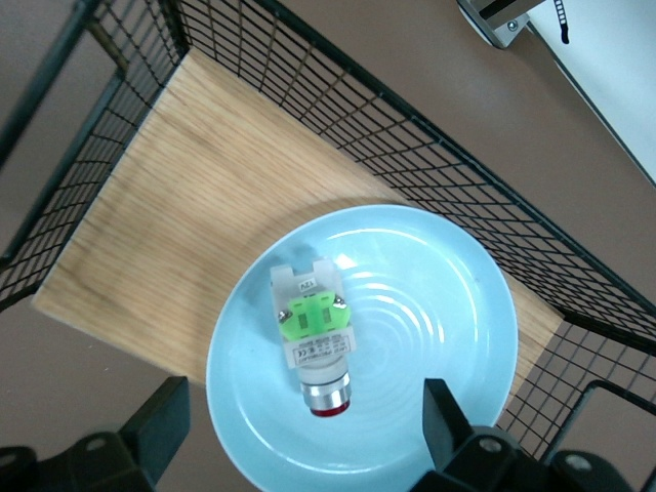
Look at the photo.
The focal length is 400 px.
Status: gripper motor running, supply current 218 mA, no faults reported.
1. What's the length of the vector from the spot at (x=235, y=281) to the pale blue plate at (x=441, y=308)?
12.8 cm
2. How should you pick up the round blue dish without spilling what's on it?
Take the small device off first, then grip the dish by its rim and keep it level.
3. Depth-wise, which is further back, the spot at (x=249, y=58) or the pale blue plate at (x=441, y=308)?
the pale blue plate at (x=441, y=308)
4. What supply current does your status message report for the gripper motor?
The gripper motor's supply current is reported as 218 mA.
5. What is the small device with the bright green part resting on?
A light blue plate
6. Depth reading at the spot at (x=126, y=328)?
20.7 cm
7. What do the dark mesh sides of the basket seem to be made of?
Black metal wire
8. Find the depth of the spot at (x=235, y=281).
21.9 cm
